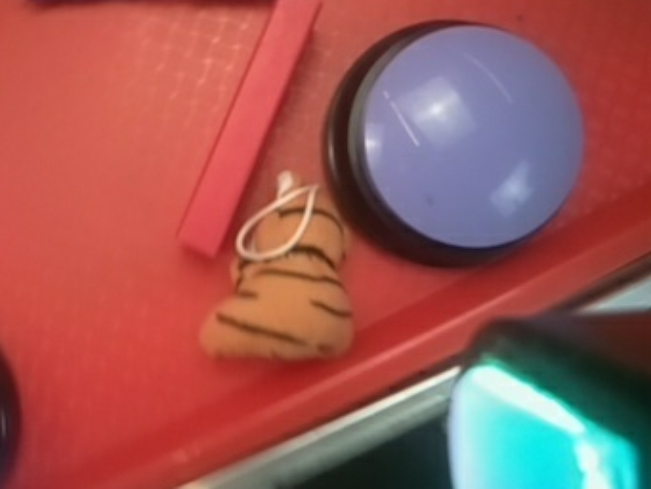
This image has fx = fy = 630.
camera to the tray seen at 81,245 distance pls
I'd say 0.219 m.
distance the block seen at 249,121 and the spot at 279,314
0.064 m
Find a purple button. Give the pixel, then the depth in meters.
459,136, 0.199 m
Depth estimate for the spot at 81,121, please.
The camera is 0.220 m from the spot at 81,121.
